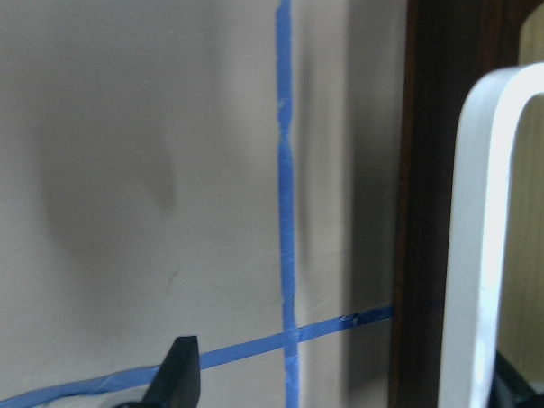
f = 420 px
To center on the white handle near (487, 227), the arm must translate right.
